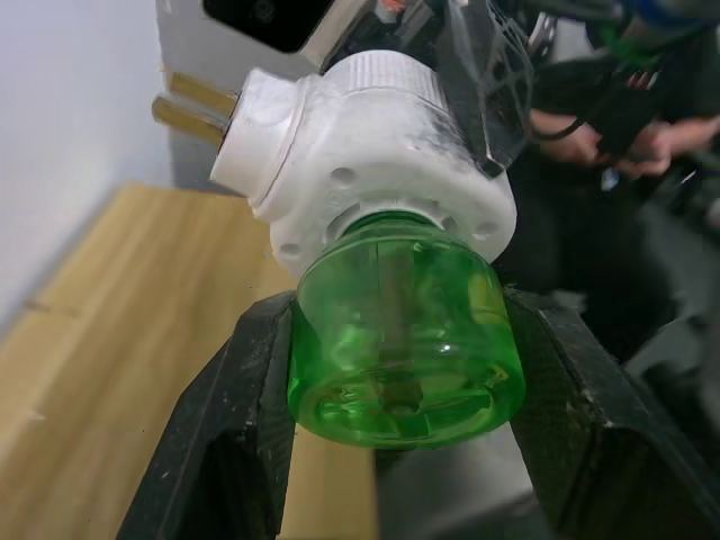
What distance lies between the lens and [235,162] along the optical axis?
0.304ft

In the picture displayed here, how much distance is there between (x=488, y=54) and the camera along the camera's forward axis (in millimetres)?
100

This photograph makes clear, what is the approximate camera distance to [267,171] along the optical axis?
94mm

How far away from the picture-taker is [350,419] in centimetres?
8.1

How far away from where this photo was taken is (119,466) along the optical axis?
0.949 feet

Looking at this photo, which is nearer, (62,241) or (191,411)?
(191,411)

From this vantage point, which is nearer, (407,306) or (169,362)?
(407,306)

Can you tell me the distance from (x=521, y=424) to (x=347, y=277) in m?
0.043

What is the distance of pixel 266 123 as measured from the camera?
92mm

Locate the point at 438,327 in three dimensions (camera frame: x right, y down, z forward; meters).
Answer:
(0.013, 0.010, 0.070)

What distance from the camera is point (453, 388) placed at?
0.245 ft

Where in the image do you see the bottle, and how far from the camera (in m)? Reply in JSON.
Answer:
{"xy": [405, 336], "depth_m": 0.069}

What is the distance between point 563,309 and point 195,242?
46.6 cm

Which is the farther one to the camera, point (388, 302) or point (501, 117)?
point (501, 117)

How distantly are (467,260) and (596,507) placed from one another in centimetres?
4.3

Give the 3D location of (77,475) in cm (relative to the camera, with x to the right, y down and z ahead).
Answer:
(-18.1, 13.4, 28.1)

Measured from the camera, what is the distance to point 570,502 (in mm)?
65

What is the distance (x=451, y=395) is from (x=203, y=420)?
0.041 m
